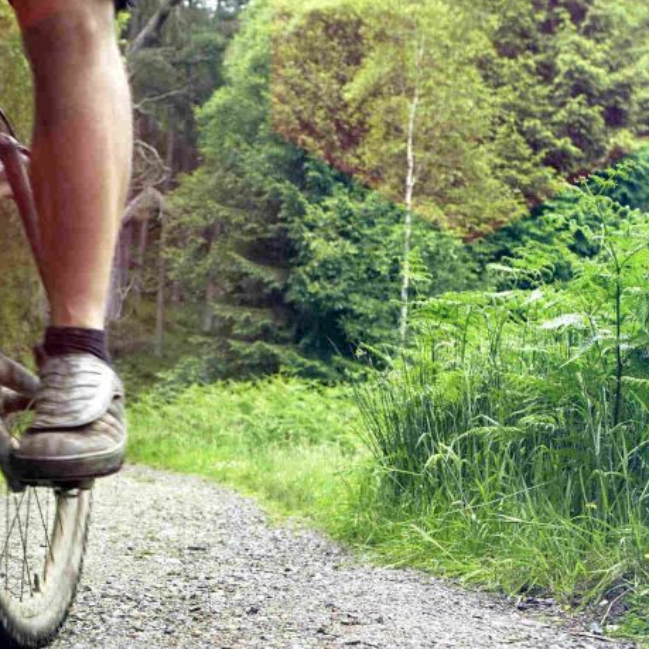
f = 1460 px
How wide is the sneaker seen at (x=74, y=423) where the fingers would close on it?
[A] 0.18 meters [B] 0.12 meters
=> B
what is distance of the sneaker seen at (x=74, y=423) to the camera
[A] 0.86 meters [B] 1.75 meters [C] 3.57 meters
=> B
